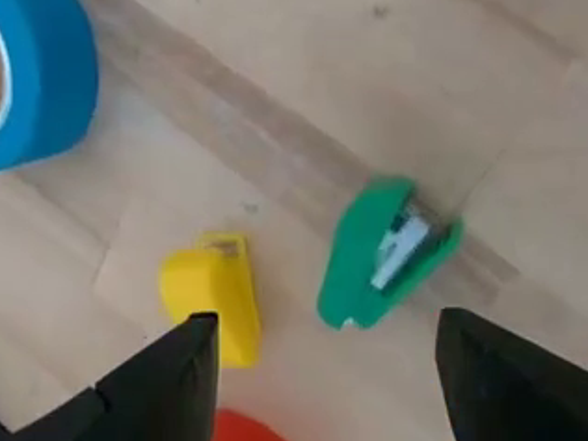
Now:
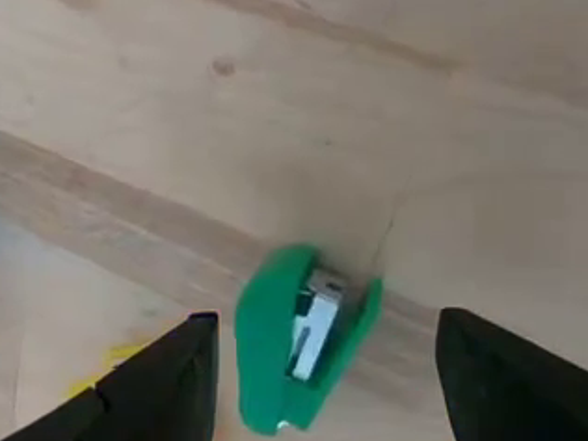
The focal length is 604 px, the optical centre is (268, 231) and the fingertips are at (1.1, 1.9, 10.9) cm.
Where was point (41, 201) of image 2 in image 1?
[179, 89]
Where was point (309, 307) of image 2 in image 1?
[401, 228]
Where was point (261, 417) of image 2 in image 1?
[333, 311]
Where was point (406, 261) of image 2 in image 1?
[488, 209]
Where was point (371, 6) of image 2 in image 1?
out of view
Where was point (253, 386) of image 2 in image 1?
[335, 285]
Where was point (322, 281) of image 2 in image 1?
[417, 209]
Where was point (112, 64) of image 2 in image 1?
out of view
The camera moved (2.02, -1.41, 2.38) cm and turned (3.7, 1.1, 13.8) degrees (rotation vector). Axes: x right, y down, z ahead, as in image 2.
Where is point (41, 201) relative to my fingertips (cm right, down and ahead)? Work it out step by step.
In image 1: (179, 89)
Lens distortion: small
With the camera's turn undone = (179, 89) rotated by (-3.7, -1.1, -13.8) degrees = (142, 155)
Shift in x = 142 - 41 = 101 px
Pixels from centre = 142 - 268 = -126 px
Depth = (focal length * move right - pixels from centre * move ahead) / shift = (604 * 2.02 - (-126) * 2.38) / 101 = (1220.08 - (-299.88)) / 101 = 1519.96 / 101 = 15.0 cm
Right of the camera = (x - centre x) * depth / focal length = (41 - 268) * 15.0 / 604 = -5.6 cm
Down from the camera = (y - centre y) * depth / focal length = (201 - 231) * 15.0 / 604 = -0.7 cm
Offset = (right, down, depth) - fingertips = (-5.6, -0.7, 15.0) - (1.1, 1.9, 10.9) = (-6.7, -2.6, 4.1) cm
Would the fingertips close on that exact spot? no
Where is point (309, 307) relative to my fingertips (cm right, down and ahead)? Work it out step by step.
In image 1: (401, 228)
Lens distortion: small
With the camera's turn undone = (401, 228) rotated by (-3.7, -1.1, -13.8) degrees = (389, 236)
Shift in x = 389 - 309 = 80 px
Pixels from centre = 389 - 268 = 121 px
Depth = (focal length * move right - pixels from centre * move ahead) / shift = (604 * 2.02 - 121 * 2.38) / 80 = (1220.08 - 287.98) / 80 = 932.1 / 80 = 11.7 cm
Right of the camera = (x - centre x) * depth / focal length = (309 - 268) * 11.7 / 604 = 0.8 cm
Down from the camera = (y - centre y) * depth / focal length = (307 - 231) * 11.7 / 604 = 1.5 cm
Offset = (right, down, depth) - fingertips = (0.8, 1.5, 11.7) - (1.1, 1.9, 10.9) = (-0.3, -0.4, 0.8) cm
Would the fingertips close on that exact spot? maybe
